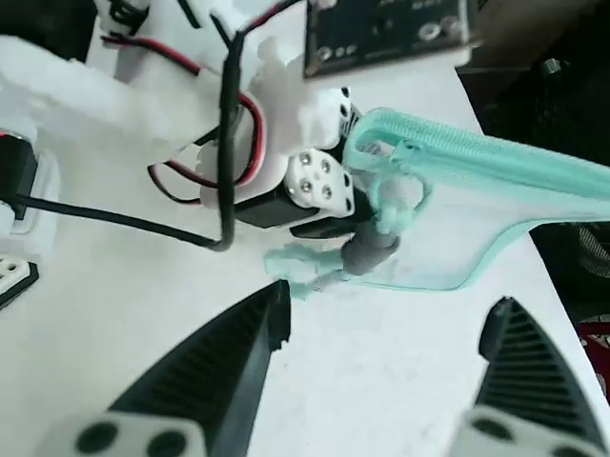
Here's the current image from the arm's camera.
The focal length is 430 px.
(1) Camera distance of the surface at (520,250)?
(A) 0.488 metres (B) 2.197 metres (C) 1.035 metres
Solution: (A)
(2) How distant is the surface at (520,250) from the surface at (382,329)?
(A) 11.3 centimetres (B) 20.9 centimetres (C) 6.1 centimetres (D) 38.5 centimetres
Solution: (B)
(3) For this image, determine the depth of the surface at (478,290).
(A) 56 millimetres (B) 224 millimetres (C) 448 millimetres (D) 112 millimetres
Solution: (C)
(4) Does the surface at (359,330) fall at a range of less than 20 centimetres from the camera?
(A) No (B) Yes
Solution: (A)
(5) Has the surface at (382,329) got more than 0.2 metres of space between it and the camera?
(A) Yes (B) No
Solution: (A)
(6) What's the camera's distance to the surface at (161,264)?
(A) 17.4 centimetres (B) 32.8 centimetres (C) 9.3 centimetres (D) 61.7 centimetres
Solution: (B)
